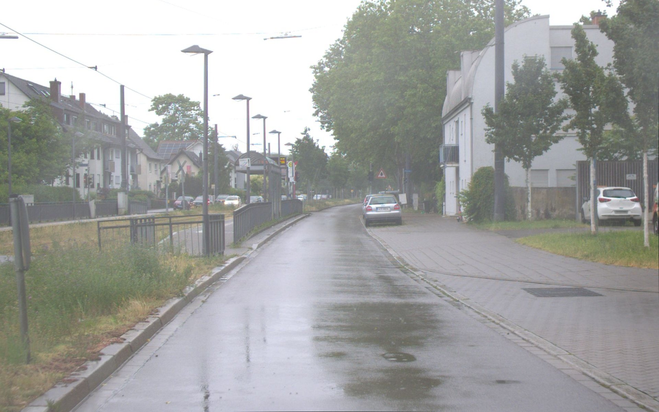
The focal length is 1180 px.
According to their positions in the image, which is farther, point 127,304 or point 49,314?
point 127,304

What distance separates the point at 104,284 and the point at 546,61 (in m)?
34.9

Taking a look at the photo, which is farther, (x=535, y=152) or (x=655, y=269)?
(x=535, y=152)

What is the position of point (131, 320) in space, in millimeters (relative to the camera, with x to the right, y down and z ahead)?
(-2059, 1233, 12347)

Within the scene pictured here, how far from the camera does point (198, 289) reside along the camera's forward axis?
54.5 feet

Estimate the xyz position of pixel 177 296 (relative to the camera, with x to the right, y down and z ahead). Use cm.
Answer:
(-194, 122, 1520)

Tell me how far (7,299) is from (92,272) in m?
0.96

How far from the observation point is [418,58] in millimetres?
77695

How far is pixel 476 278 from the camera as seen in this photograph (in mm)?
20831

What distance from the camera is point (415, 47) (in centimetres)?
7639

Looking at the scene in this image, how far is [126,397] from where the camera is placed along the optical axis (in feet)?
28.3

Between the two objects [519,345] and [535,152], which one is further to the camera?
[535,152]

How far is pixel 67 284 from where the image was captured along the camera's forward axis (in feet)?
40.5

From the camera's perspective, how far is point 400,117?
75062 mm

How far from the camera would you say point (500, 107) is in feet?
151

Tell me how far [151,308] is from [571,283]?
8.57m

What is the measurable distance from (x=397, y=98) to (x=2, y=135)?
26583 millimetres

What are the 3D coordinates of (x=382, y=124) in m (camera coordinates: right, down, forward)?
(3.52, -4.97, 75.77)

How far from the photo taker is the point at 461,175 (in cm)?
6616

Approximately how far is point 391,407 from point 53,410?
2318 mm

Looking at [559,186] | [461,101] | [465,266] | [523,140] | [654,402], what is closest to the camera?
[654,402]

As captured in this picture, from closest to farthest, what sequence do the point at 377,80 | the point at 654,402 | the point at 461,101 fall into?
the point at 654,402 → the point at 461,101 → the point at 377,80

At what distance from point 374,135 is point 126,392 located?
227 feet
